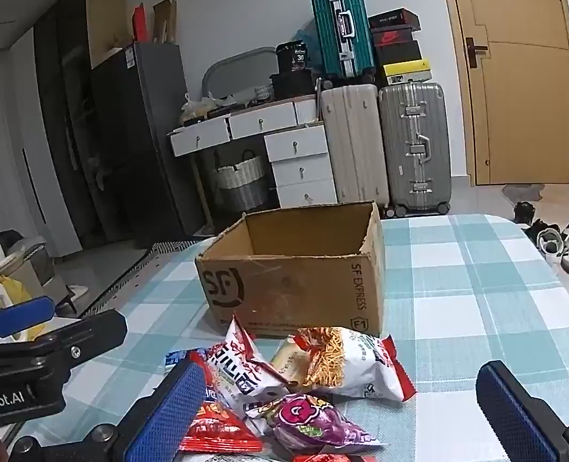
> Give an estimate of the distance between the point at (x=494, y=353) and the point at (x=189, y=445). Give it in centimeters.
28.1 centimeters.
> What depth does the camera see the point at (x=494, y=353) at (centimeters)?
25.2 centimeters.
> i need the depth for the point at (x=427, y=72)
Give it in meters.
1.559 meters.
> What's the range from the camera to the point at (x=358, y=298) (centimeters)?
30.3 centimeters.
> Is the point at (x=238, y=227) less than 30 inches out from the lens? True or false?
True.
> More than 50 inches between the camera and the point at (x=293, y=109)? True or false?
True.
